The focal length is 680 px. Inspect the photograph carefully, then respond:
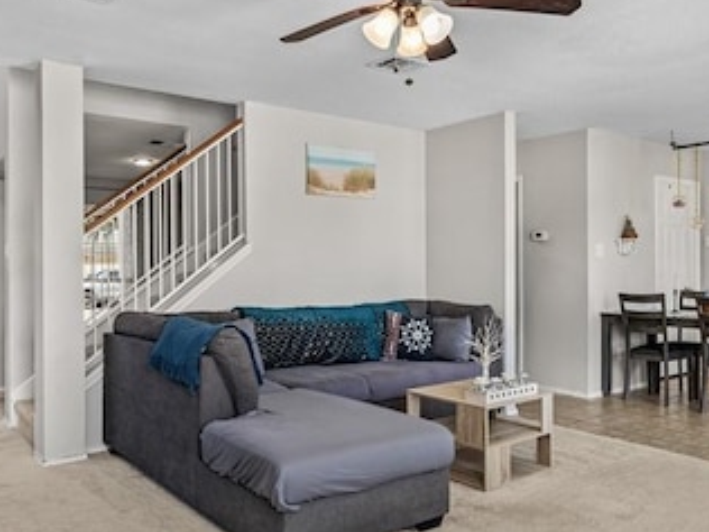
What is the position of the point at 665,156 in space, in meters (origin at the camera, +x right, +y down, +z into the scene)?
(3.26, -1.14, 7.32)

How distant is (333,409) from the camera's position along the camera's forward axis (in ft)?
10.9

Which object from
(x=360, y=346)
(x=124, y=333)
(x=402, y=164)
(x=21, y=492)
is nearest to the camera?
(x=21, y=492)

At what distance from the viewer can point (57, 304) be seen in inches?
168

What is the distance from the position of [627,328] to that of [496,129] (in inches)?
84.6

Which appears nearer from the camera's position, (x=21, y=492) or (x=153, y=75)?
(x=21, y=492)

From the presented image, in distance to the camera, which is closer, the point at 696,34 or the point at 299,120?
the point at 696,34

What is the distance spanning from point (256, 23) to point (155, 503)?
256 cm

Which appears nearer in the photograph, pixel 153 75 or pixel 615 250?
pixel 153 75

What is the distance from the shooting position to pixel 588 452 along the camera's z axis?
14.2ft

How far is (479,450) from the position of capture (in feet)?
12.4

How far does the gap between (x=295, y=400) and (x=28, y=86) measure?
3.24 metres

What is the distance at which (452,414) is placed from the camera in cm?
481

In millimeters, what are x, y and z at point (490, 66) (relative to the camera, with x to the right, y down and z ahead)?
(870, -1275, 4490)

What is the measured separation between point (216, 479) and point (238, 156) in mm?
3019

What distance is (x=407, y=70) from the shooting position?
4.59 m

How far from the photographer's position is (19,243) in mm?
5134

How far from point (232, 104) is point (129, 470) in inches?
118

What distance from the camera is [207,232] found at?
5.25m

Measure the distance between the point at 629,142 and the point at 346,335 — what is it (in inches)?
147

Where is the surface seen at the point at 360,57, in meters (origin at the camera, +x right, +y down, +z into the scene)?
(0.03, -1.28, 4.30)

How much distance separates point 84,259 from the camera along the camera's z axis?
442 cm

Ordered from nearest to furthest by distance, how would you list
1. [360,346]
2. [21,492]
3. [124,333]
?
[21,492]
[124,333]
[360,346]
